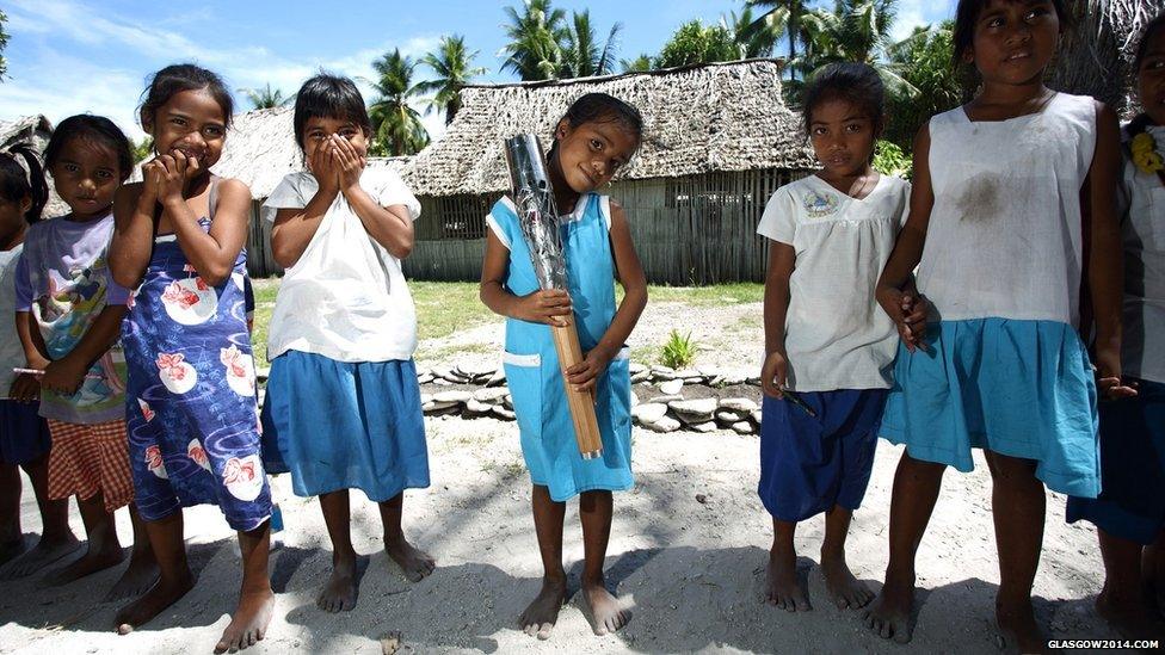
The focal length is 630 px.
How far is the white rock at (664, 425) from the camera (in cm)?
358.8
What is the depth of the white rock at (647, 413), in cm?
365.4
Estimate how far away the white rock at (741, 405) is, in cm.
358.4
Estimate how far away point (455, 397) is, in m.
4.045
